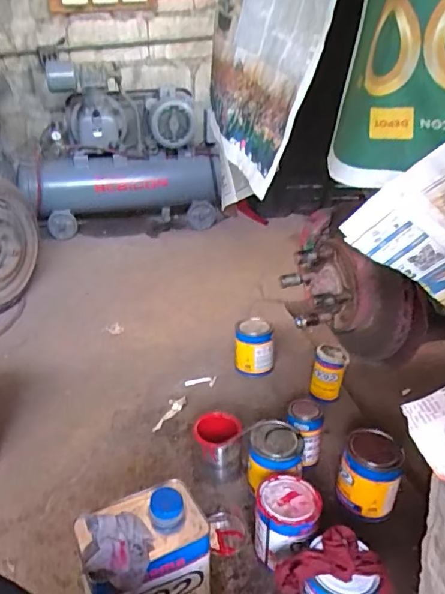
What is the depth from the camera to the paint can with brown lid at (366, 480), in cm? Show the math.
Edges: (369, 428), (369, 521)
Real size across the line of sight ≈ 17.5 cm
Size in the image = 521 − 428 = 93 px
Focal length ≈ 480 px
Distance = focal length × real size / size in the image = 480 × 17.5 / 93 = 90.3 cm
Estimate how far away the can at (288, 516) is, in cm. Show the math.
Edges: (272, 475), (272, 570)
Real size across the line of sight ≈ 16.3 cm
Size in the image = 570 − 475 = 95 px
Distance = focal length × real size / size in the image = 480 × 16.3 / 95 = 82.4 cm
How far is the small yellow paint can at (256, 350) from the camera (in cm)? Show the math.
Edges: (254, 317), (254, 377)
Real size across the line of sight ≈ 16.6 cm
Size in the image = 377 − 317 = 60 px
Distance = focal length × real size / size in the image = 480 × 16.6 / 60 = 132.8 cm
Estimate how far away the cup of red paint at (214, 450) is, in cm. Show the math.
Edges: (218, 410), (218, 481)
Real size across the line of sight ≈ 14.9 cm
Size in the image = 481 − 410 = 71 px
Distance = focal length × real size / size in the image = 480 × 14.9 / 71 = 100.7 cm
